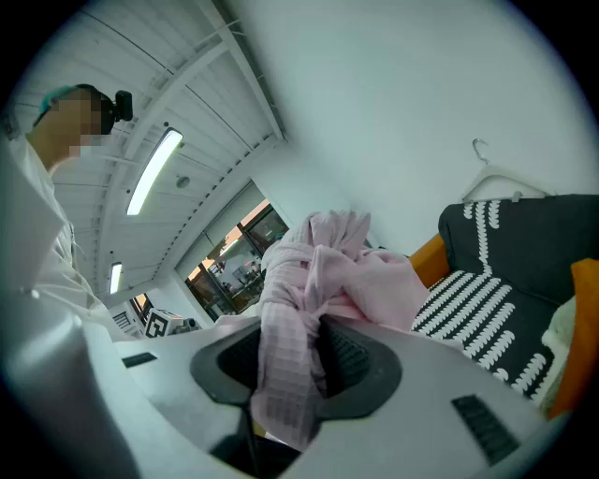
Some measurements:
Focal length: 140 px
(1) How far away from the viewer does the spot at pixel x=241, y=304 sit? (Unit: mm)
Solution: 3251 mm.
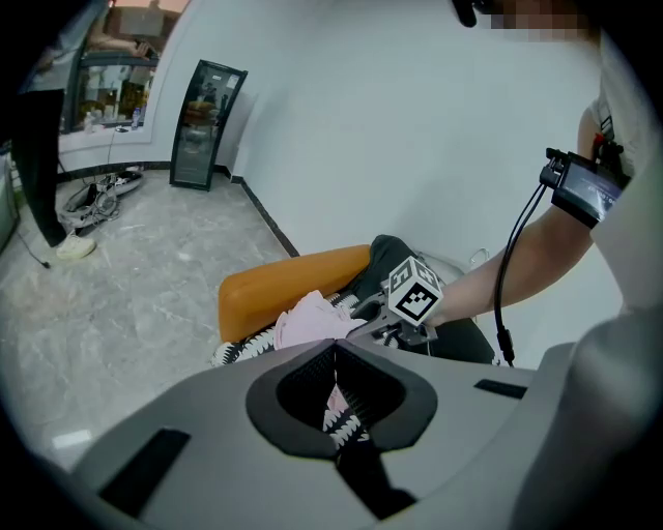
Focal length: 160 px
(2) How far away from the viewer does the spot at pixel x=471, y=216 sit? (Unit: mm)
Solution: 496 mm.
